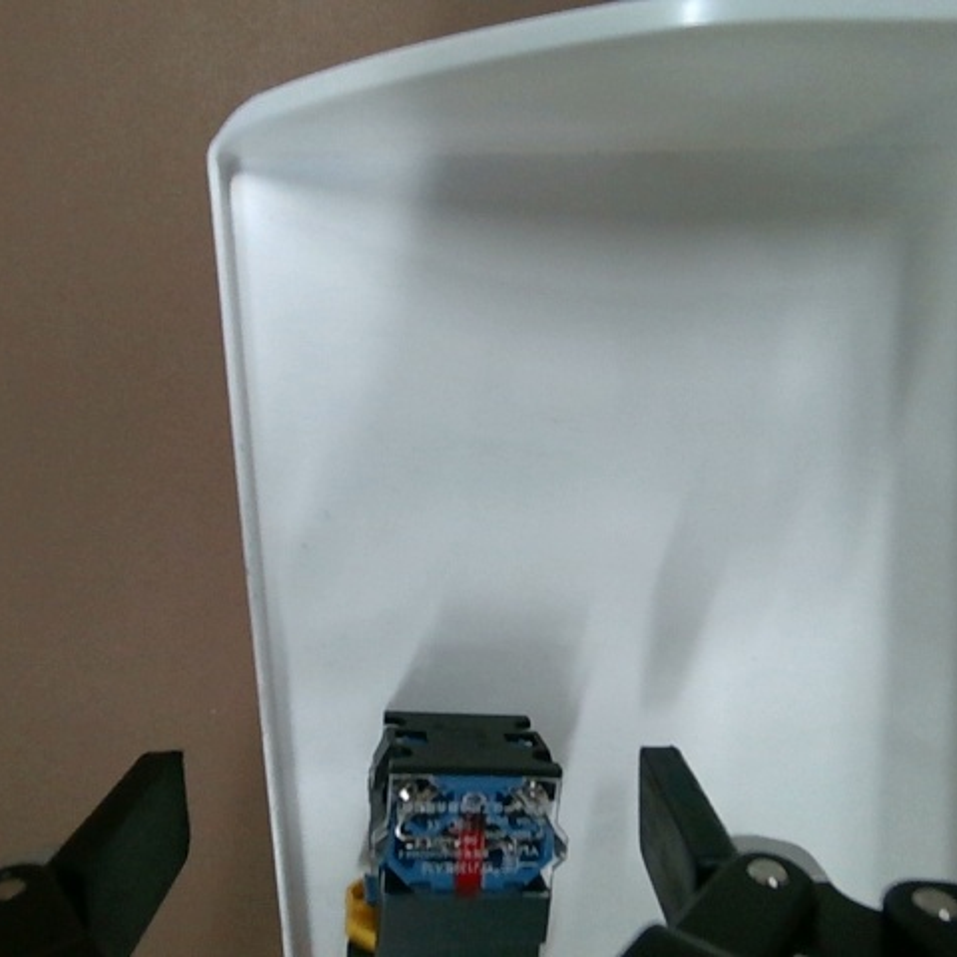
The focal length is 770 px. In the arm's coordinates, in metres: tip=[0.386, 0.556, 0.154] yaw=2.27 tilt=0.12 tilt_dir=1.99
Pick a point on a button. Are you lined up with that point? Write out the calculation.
Button: at (463, 840)
Where the gripper would land: (412, 762)
Offset right in the picture: about 0.007 m
Offset up in the picture: about -0.004 m
Picture right, in the arm's axes = (cos(yaw), sin(yaw)) = (cos(2.27), sin(2.27)) = (-0.644, 0.765)
Picture up, in the arm's axes = (-sin(yaw), cos(yaw)) = (-0.765, -0.644)
Move = offset right * picture right + offset up * picture up = 0.007 * (-0.644, 0.765) + (-0.004) * (-0.765, -0.644) = (-0.001, 0.008) m
New position = tip + move = (0.386, 0.556) + (-0.001, 0.008) = (0.385, 0.564) m
Distance to move = sqrt((-0.001)^2 + 0.008^2) = 0.008 m
Lined up (within 0.02 m)? 0.008 < 0.02, so yes
